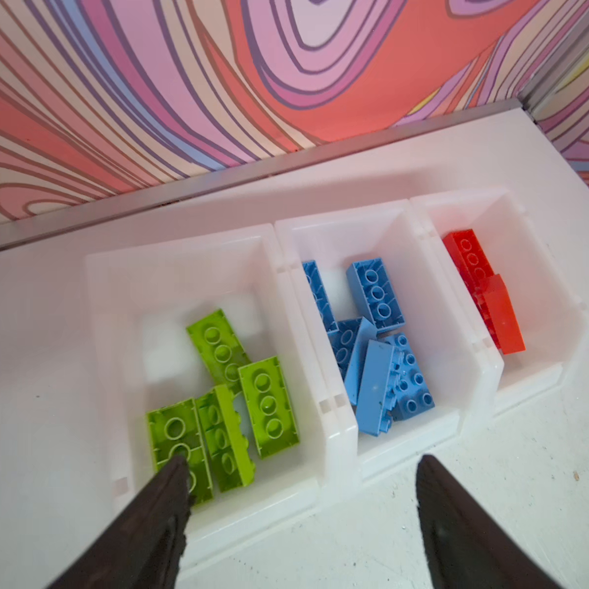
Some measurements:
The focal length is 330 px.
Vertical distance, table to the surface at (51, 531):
0 millimeters
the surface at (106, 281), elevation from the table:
78 millimeters
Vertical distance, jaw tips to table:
176 millimeters
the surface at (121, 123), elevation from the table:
53 millimeters
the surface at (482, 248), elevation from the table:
28 millimeters
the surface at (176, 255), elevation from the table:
75 millimeters
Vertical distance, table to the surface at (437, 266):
81 millimeters
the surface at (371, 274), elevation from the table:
26 millimeters
